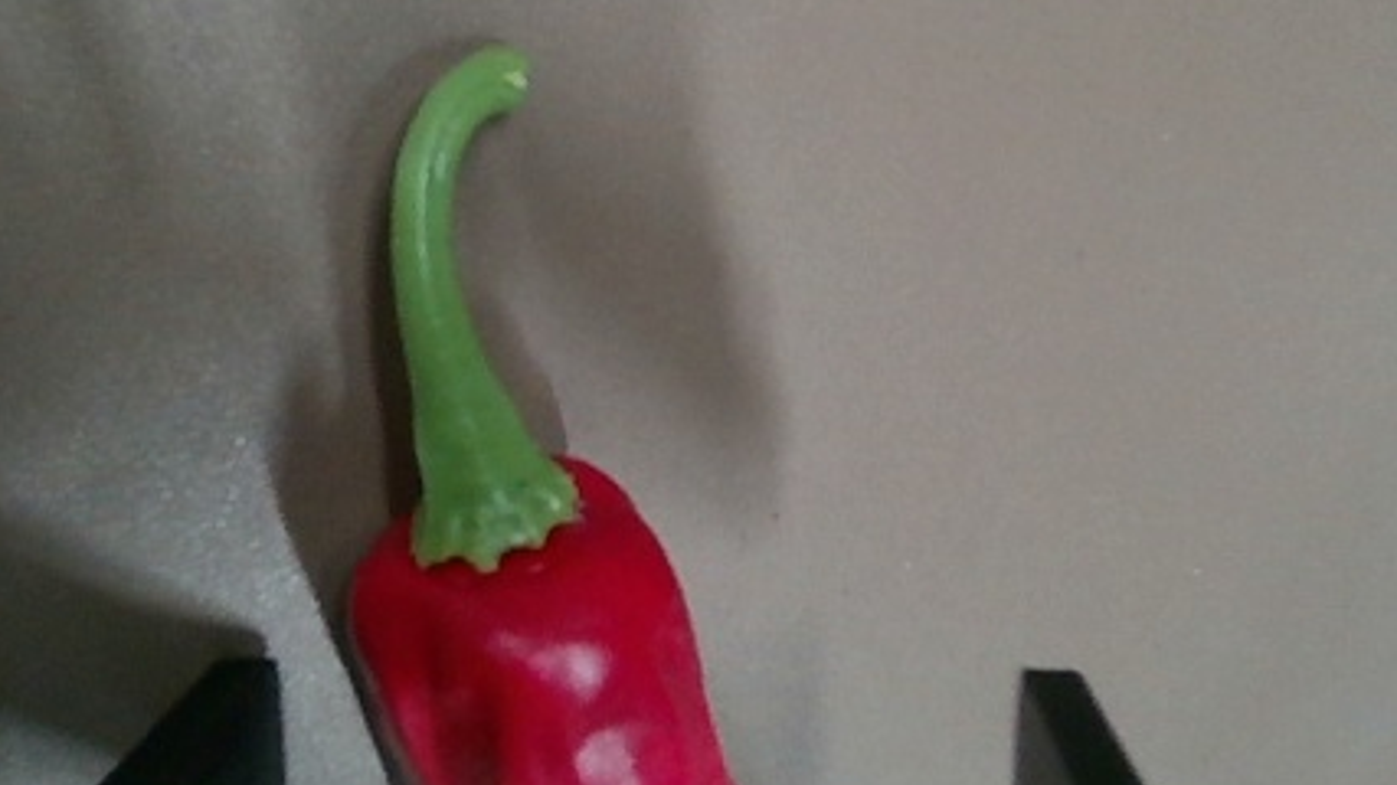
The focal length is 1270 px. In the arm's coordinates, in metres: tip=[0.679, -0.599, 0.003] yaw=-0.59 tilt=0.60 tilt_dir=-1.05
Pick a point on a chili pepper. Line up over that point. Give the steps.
Chili pepper: at (577, 780)
Going straight down, the gripper lands at: (653, 745)
Offset right in the picture ≈ -0.020 m
Offset up in the picture ≈ 0.021 m, after correcting for the viewing angle (in raw pixels, the point is below the landing spot)
Picture right, in the arm's axes = (cos(yaw), sin(yaw)) = (cos(-0.59), sin(-0.59)) = (0.831, -0.556)
Picture up, in the arm's axes = (-sin(yaw), cos(yaw)) = (0.556, 0.831)
Move = offset right * picture right + offset up * picture up = -0.020 * (0.831, -0.556) + 0.021 * (0.556, 0.831) = (-0.005, 0.029) m
New position = tip + move = (0.679, -0.599) + (-0.005, 0.029) = (0.674, -0.570) m
Length of the move = sqrt((-0.005)^2 + 0.029^2) = 0.029 m
Lined up to begin with (within 0.02 m)? 0.029 >= 0.02, so no
